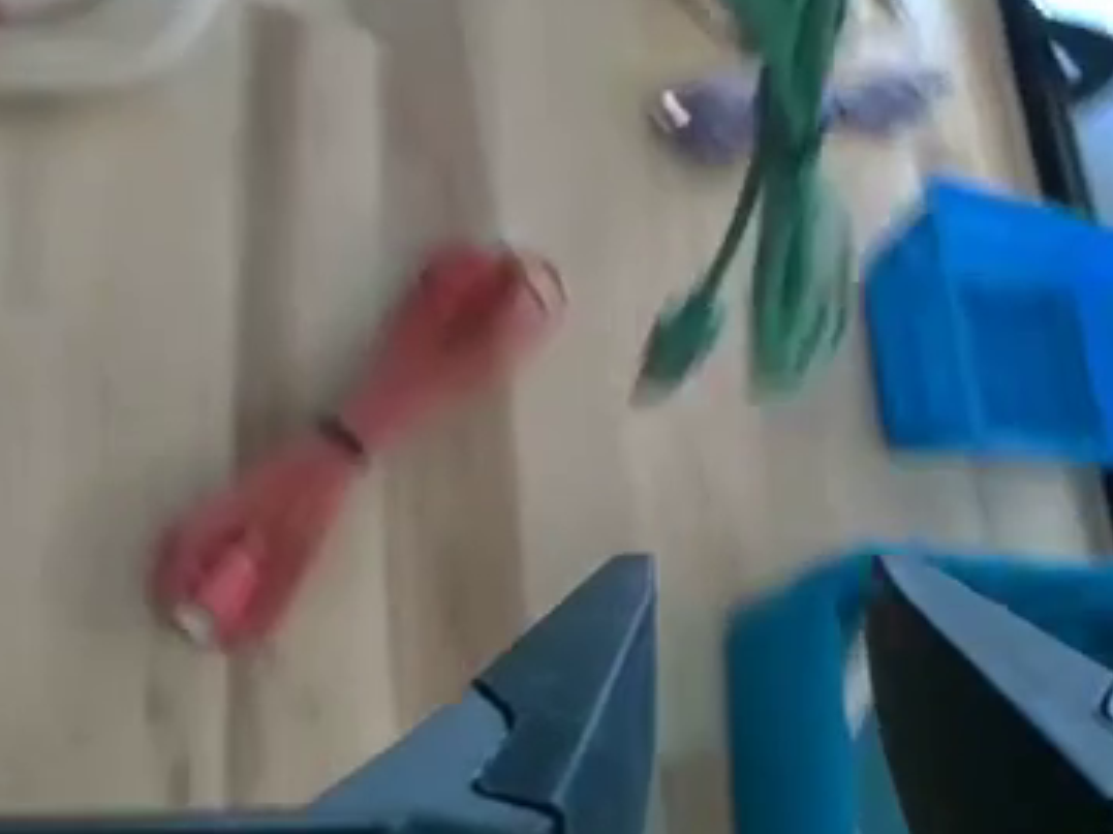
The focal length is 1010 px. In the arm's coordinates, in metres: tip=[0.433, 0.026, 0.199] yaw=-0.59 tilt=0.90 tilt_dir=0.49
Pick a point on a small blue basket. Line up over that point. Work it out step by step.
Small blue basket: pixel (1015, 308)
Spot straight below the gripper: (338, 738)
Gap right in the picture ≈ 0.293 m
Gap up in the picture ≈ 0.213 m
Picture right, in the arm's axes = (cos(yaw), sin(yaw)) = (cos(-0.59), sin(-0.59)) = (0.831, -0.556)
Picture up, in the arm's axes = (-sin(yaw), cos(yaw)) = (0.556, 0.831)
Move = gap right × picture right + gap up × picture up = 0.293 × (0.831, -0.556) + 0.213 × (0.556, 0.831) = (0.362, 0.014) m
Goal = tip + move = (0.433, 0.026) + (0.362, 0.014) = (0.795, 0.040) m
Distance to move = √(0.362² + 0.014²) = 0.362 m
Lined up before moving (within 0.02 m)? 0.362 ≥ 0.02, so no
